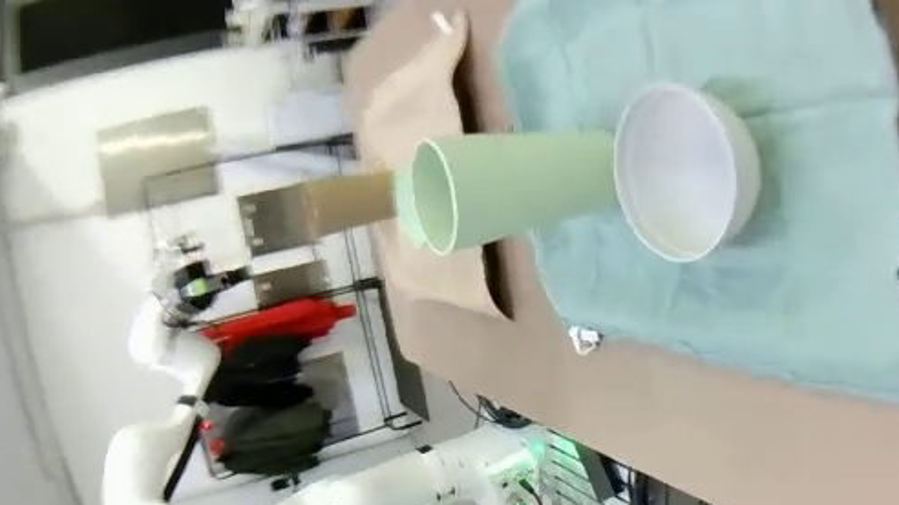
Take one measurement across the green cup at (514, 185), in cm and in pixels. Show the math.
Physical span ≈ 7.5 cm
Edge pixels: (510, 133), (518, 234)
Apparent span = √((518 - 510)² + (234 - 133)²) = 101 px
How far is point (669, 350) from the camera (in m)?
0.548
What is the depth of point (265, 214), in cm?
403.2
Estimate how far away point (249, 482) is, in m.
4.196
